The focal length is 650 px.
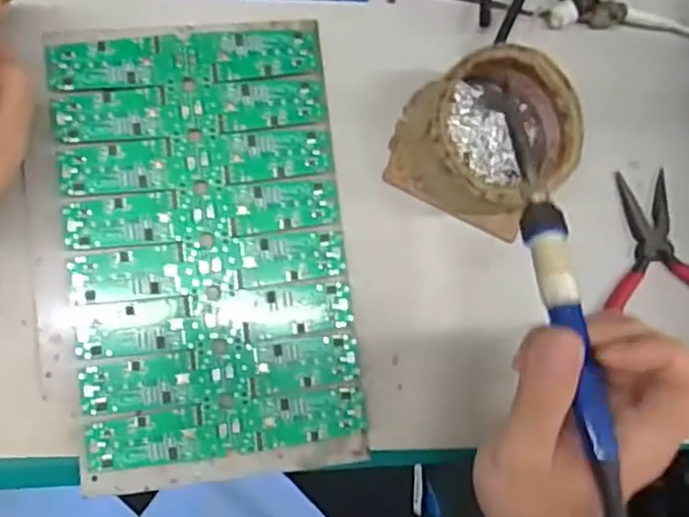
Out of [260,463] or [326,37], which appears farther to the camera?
[326,37]

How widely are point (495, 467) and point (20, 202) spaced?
0.273 m

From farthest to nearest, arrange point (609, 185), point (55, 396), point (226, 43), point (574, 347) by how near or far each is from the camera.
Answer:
point (609, 185) > point (226, 43) > point (55, 396) > point (574, 347)

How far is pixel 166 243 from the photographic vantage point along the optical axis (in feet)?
1.115

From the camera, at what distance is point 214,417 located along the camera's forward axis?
33.6 cm

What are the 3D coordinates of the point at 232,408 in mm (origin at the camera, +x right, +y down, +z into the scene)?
(-60, 80, 339)

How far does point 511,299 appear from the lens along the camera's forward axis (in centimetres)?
37.5

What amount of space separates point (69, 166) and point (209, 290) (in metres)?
0.100

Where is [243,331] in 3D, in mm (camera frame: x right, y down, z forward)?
(-55, 40, 345)

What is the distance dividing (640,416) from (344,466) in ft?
0.491

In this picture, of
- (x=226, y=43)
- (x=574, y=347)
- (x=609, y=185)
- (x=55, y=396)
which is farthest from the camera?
(x=609, y=185)

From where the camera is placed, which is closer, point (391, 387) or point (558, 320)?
point (558, 320)

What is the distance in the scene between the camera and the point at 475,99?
0.395 meters

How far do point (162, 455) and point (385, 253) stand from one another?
16.8 cm

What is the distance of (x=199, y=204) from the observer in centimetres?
34.7

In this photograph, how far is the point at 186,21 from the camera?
36.6cm

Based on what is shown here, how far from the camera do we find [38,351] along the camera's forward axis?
323 mm

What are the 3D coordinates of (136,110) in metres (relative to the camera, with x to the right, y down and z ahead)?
(-0.114, -0.081, 0.344)

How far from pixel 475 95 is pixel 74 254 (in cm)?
24.6

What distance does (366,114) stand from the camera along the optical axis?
38.9 cm

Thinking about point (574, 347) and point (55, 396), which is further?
point (55, 396)

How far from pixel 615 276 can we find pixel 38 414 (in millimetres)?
340

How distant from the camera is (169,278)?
0.338 metres
